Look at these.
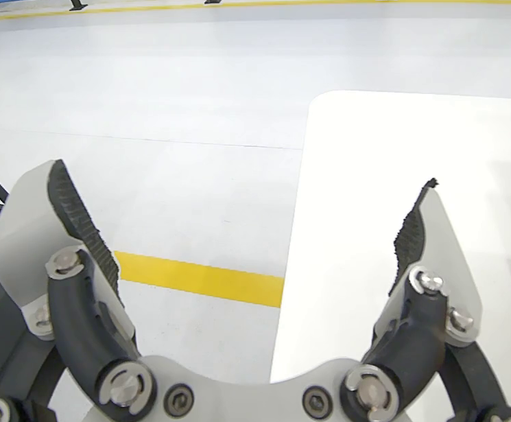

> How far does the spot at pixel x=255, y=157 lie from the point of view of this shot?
139.5 cm
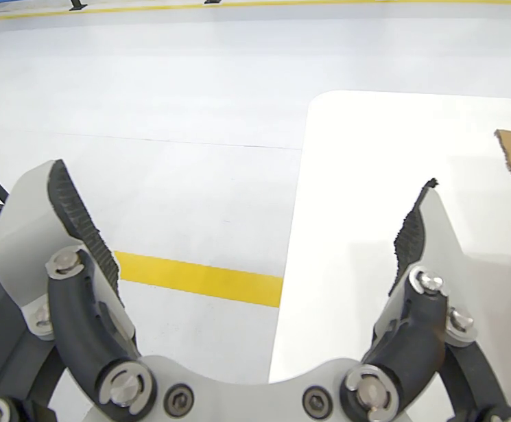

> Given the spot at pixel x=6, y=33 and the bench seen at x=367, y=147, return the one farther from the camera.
the spot at pixel x=6, y=33
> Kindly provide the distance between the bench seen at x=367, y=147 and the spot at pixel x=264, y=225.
80.3 cm
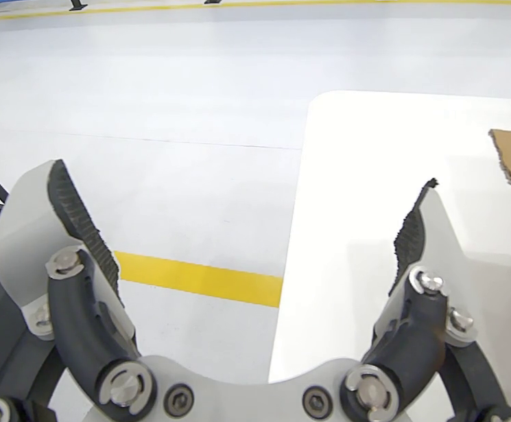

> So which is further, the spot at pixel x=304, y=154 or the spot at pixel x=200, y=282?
the spot at pixel x=200, y=282
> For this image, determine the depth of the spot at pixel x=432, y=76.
162.1 cm
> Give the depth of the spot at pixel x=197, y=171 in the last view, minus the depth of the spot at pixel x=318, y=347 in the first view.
110.2 cm
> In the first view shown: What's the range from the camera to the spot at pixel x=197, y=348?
97.2 cm
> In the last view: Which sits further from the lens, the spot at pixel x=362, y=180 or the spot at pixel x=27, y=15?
the spot at pixel x=27, y=15
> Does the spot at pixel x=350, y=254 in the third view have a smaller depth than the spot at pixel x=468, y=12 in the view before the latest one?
yep
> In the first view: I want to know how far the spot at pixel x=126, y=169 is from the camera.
142.3 cm
